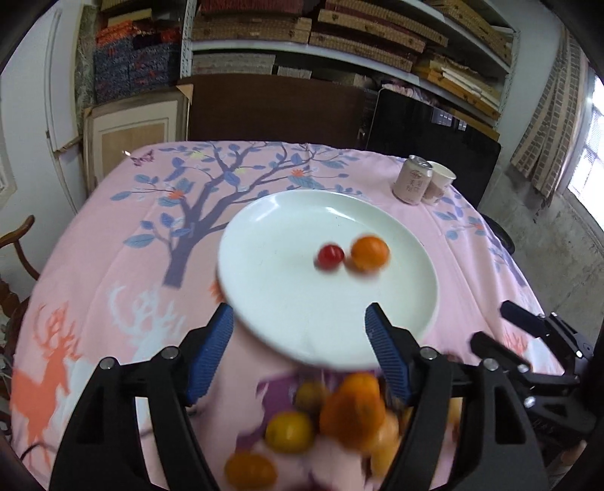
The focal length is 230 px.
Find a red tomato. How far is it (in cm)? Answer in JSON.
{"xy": [330, 256], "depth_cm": 26.0}
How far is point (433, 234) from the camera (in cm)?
37.7
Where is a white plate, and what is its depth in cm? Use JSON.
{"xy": [307, 312], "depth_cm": 22.7}
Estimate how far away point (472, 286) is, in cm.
29.5
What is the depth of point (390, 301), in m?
0.250
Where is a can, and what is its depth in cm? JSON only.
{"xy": [414, 178], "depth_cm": 39.7}
